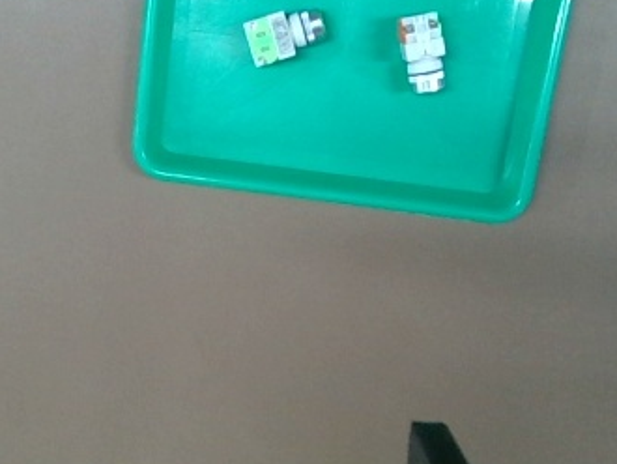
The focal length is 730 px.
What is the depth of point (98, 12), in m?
0.615
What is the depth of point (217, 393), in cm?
68.7
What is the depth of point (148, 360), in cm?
68.4
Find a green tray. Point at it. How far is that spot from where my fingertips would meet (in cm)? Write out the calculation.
Where the fingertips would meet: pixel (195, 463), depth ≈ 16.4 cm
Green tray: pixel (330, 124), depth ≈ 62.5 cm
Ahead = object depth - fingertip depth = 62.5 - 16.4 = 46.1 cm
Right of the fingertips ≈ 8.7 cm
Down from the fingertips ≈ -11.8 cm
Total distance = √(ahead² + right² + down²) = √(46.1² + 8.7² + (-11.8)²) = 48.4 cm
